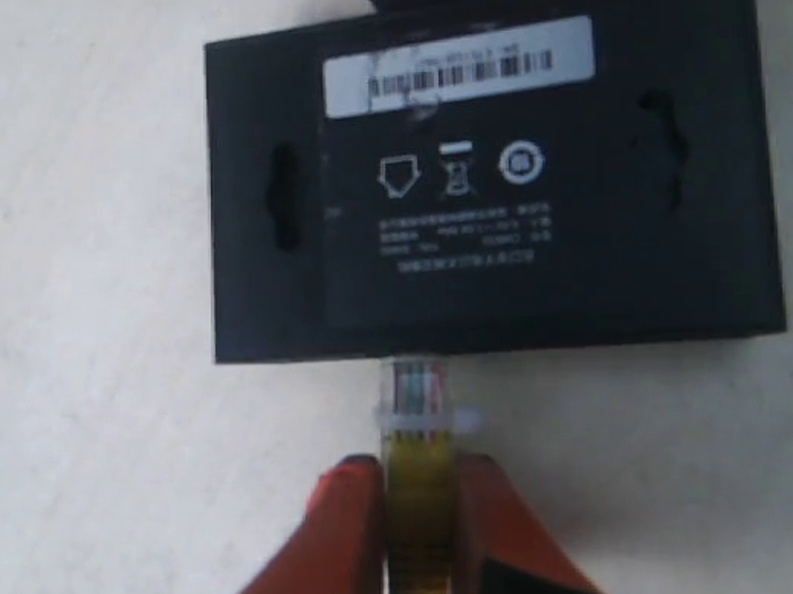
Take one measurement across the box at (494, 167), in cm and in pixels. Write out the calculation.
Physical size ≈ 8.0 cm
Opposite edges: (210, 184), (768, 151)
Size in pixels = √((768 - 210)² + (184 - 151)²) = 559 px
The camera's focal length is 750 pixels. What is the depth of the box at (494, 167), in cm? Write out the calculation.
Distance = focal length × physical size / size in pixels = 750 × 8.0 / 559 = 10.7 cm
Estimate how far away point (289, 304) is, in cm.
11.2
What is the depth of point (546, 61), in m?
0.104
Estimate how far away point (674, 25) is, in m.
0.101
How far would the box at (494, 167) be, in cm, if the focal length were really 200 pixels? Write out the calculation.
Distance = focal length × physical size / size in pixels = 200 × 8.0 / 559 = 2.9 cm
